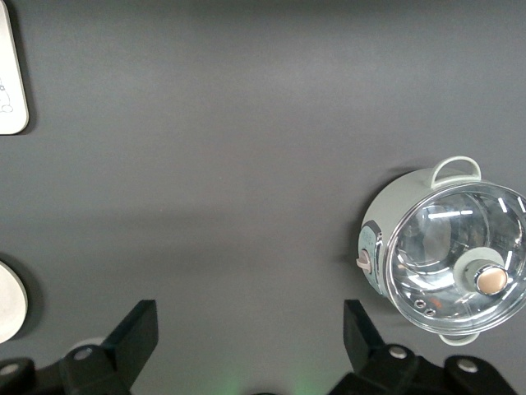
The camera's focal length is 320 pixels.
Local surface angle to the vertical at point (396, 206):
3 deg
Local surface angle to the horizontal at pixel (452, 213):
37 deg
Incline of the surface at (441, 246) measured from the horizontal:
24 deg
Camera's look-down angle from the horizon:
76 deg
